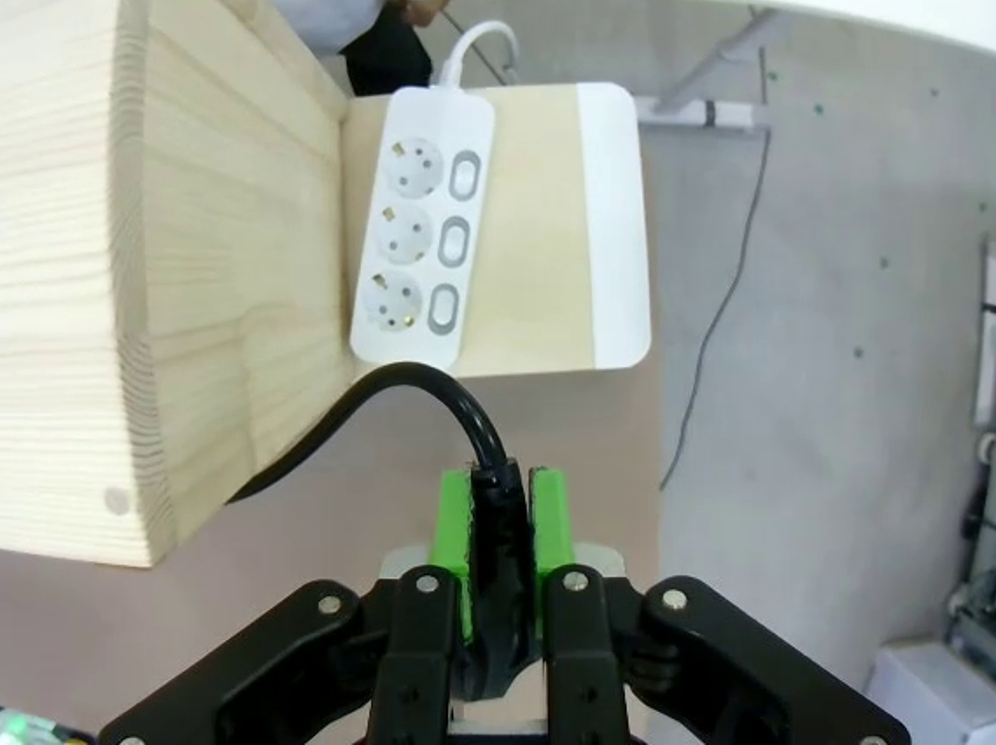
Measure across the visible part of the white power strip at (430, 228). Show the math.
Real size ≈ 6.7 cm
Edge pixels: (369, 218), (477, 236)
Size in the image = √((477 - 369)² + (236 - 218)²) = 109 px
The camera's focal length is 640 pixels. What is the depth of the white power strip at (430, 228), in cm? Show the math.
Distance = focal length · real size / size in the image = 640 · 6.7 / 109 = 39.3 cm
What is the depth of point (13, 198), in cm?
13.2
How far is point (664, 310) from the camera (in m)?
1.40
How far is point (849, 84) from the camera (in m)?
1.34
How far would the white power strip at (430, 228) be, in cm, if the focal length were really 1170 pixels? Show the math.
Distance = focal length · real size / size in the image = 1170 · 6.7 / 109 = 71.9 cm
